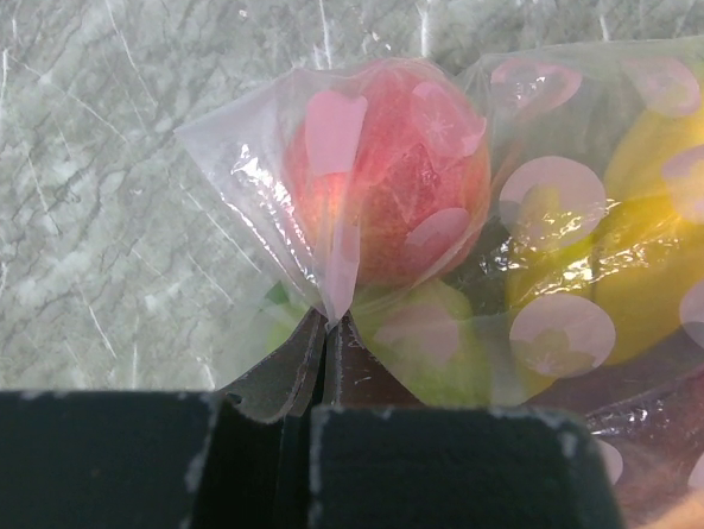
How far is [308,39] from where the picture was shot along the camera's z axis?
0.681 ft

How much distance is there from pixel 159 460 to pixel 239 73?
0.212 meters

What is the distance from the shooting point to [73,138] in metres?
0.226

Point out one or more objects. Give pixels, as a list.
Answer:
- pink-red round fruit [382, 169]

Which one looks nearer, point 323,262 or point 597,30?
point 323,262

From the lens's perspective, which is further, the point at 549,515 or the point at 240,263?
the point at 240,263

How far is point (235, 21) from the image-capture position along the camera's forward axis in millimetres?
208

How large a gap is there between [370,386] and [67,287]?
8.89 inches

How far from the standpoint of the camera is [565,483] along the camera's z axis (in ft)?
0.099

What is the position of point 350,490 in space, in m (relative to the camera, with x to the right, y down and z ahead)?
(0.000, 0.015, 0.030)

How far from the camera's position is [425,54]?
0.205 meters

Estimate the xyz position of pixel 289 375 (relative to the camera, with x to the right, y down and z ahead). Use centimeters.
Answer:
(-1.2, 2.1, 8.9)

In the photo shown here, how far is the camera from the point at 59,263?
0.243 meters

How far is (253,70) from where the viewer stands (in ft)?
0.696

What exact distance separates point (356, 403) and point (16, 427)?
51 mm

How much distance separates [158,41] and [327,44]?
7.8cm

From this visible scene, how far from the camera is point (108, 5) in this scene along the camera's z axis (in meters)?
0.209

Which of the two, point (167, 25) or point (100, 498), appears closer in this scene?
point (100, 498)
